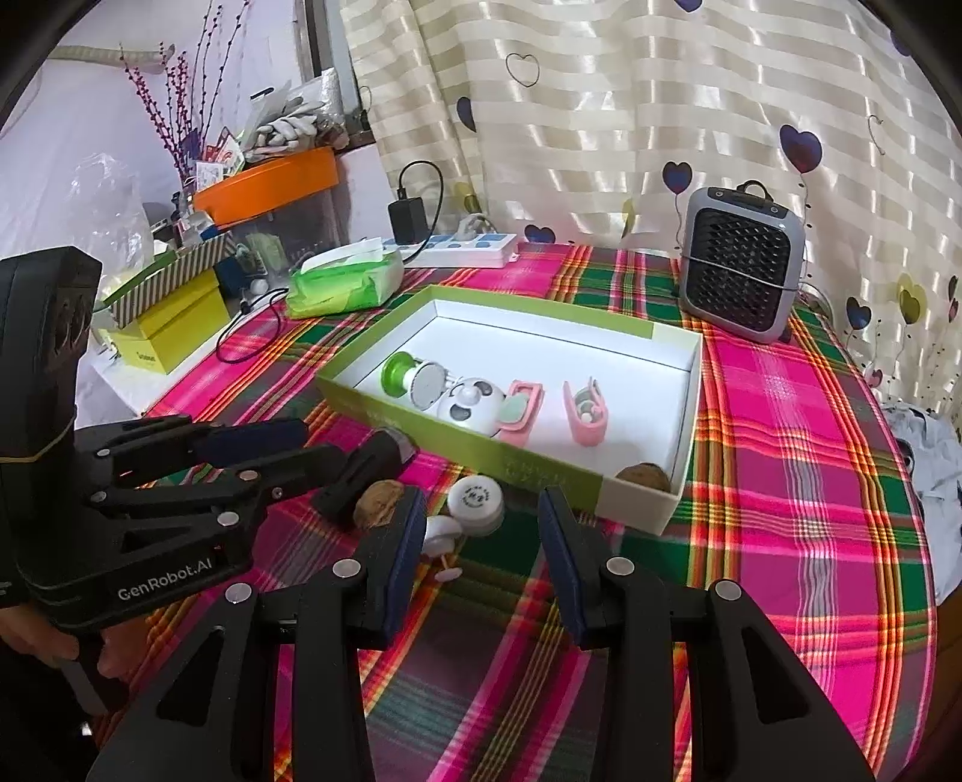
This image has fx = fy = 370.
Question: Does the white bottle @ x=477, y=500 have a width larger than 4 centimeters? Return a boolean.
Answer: false

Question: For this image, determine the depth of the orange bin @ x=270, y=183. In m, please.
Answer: approximately 0.41 meters

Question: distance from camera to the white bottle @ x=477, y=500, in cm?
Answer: approximately 17 centimeters

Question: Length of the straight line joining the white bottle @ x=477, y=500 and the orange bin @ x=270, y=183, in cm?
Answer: approximately 54 centimeters

